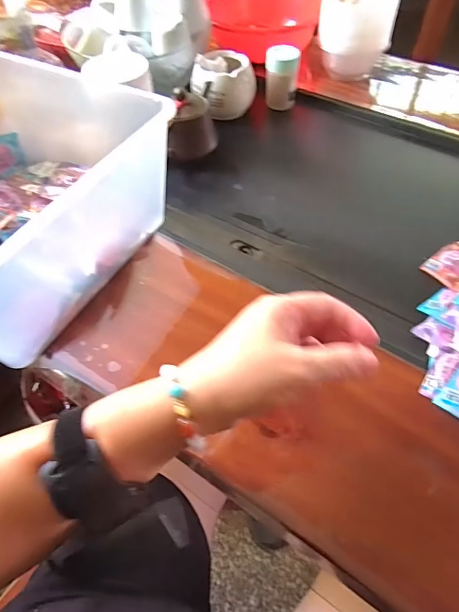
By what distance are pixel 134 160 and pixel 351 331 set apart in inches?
10.29

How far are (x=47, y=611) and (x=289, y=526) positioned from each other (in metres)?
0.226

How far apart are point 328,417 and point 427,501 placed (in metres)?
0.096

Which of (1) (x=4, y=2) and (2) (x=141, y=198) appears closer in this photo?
(2) (x=141, y=198)

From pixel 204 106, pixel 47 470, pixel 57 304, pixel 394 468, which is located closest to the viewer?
pixel 47 470

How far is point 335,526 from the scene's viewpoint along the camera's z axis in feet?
1.029

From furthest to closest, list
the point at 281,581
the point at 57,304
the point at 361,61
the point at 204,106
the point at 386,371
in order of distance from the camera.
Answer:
the point at 281,581 → the point at 361,61 → the point at 204,106 → the point at 57,304 → the point at 386,371

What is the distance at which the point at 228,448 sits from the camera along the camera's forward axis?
352mm

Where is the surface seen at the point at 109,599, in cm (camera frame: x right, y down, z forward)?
(-10.5, 25.6, 35.6)

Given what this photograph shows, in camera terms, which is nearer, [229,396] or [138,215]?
[229,396]

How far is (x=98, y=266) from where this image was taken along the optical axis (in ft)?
1.398

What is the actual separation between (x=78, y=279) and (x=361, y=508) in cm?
32.5

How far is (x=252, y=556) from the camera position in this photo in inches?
35.95

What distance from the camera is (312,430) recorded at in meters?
0.350

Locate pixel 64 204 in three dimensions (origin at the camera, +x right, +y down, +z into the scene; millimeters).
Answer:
(-137, -85, 342)

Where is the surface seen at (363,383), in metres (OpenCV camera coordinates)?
(0.121, 0.071, 0.371)

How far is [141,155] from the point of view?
40.1cm

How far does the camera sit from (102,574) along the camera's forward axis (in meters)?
0.439

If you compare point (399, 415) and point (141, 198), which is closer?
point (399, 415)

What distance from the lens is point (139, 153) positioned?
397mm

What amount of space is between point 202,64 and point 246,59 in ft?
0.230

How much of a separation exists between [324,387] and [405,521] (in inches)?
4.59

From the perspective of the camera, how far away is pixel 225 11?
765mm
